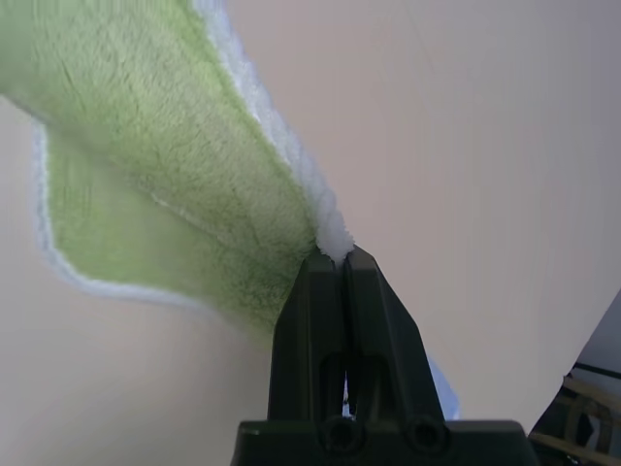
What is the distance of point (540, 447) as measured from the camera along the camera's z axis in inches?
46.43
